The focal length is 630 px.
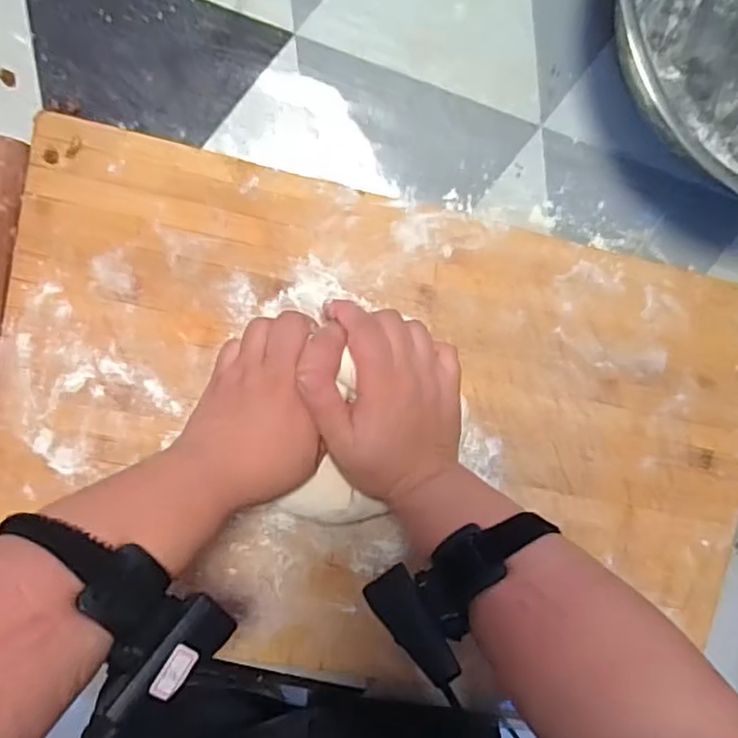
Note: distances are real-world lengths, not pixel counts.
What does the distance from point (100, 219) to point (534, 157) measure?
12.12 inches

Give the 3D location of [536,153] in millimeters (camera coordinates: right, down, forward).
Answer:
(126, -160, 468)

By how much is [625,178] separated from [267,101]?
269 millimetres

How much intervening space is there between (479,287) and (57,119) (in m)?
0.30

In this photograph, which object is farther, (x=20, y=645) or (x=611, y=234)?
(x=611, y=234)

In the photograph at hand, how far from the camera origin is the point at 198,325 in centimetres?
44.3

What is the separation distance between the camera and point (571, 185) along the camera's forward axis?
47.2cm

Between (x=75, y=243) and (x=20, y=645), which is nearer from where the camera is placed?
(x=20, y=645)

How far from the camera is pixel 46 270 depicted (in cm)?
43.1

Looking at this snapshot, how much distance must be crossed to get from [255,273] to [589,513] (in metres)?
0.31

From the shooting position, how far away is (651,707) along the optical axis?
250 millimetres

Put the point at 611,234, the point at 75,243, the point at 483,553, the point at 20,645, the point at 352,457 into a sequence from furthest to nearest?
the point at 611,234, the point at 75,243, the point at 352,457, the point at 483,553, the point at 20,645

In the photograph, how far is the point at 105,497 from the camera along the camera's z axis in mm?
321

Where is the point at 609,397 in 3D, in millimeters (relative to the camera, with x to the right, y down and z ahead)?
(183, 22, 465)

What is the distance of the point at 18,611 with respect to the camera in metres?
0.25

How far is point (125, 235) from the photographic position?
43.1 cm

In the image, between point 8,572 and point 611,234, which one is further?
point 611,234

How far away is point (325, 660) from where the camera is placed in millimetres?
462

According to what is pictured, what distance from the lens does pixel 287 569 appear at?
457mm

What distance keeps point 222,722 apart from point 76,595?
0.32 metres

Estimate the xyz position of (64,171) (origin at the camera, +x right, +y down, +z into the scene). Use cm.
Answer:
(-19.7, -12.7, 42.7)

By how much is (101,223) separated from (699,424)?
45.9cm

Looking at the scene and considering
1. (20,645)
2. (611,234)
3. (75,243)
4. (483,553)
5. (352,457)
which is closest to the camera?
(20,645)
